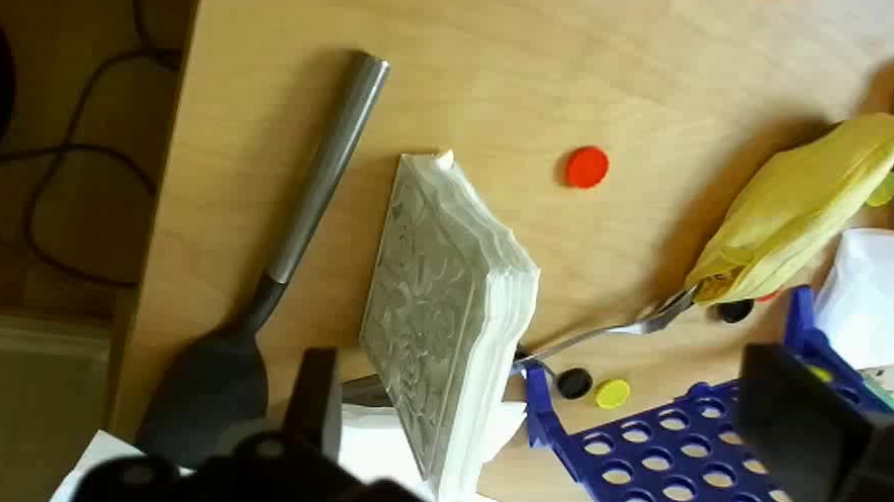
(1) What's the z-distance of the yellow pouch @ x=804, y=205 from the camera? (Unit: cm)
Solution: 57 cm.
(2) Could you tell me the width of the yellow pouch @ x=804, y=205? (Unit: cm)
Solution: 8 cm.
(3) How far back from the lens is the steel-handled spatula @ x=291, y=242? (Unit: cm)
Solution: 50 cm.
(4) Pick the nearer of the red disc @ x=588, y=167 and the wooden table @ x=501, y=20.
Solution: The wooden table.
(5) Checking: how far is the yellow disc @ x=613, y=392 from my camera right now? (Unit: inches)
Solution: 27 in.
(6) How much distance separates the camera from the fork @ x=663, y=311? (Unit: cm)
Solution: 63 cm.
